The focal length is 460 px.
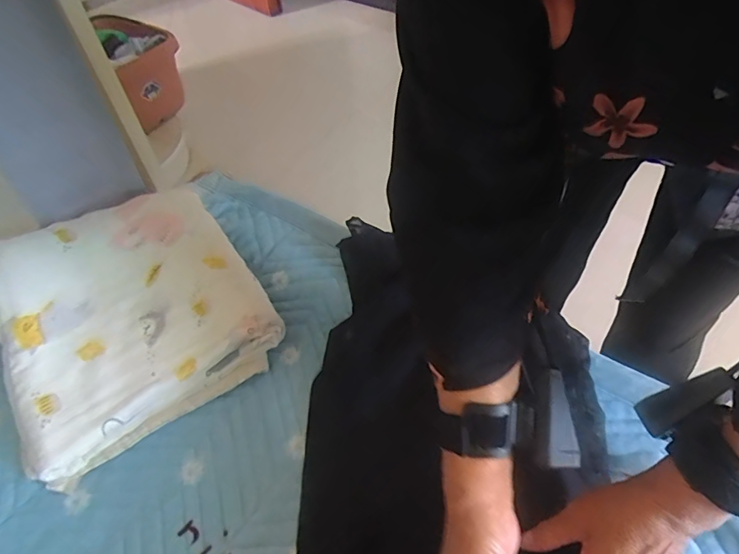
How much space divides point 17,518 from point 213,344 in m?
0.231

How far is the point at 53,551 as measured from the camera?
0.435m

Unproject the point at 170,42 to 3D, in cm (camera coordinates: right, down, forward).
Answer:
(-57.7, -68.5, 138.1)

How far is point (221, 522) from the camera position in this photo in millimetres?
440

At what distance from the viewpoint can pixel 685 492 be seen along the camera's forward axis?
0.286 m

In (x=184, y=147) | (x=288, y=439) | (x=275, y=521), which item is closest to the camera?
(x=275, y=521)

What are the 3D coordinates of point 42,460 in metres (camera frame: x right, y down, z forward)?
(-0.282, 0.160, 0.420)

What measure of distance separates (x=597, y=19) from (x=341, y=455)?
0.409 m

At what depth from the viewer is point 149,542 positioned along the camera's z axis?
43.6 cm

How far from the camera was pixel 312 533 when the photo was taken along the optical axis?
419 millimetres

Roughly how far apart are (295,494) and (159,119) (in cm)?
133.5

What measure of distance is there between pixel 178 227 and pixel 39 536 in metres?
0.326

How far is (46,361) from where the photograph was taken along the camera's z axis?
0.466m

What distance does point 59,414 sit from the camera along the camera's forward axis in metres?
0.440

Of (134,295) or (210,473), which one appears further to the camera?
(134,295)

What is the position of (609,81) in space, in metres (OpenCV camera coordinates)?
(0.118, -0.096, 0.219)

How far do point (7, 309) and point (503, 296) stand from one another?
466 millimetres

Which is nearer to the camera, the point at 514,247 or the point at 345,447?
the point at 514,247

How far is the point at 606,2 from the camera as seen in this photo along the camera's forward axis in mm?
185

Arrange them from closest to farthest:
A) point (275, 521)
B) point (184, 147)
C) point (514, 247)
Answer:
1. point (514, 247)
2. point (275, 521)
3. point (184, 147)

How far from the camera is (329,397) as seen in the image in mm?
484

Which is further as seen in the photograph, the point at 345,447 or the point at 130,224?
the point at 130,224

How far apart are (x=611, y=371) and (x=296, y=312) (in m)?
0.351
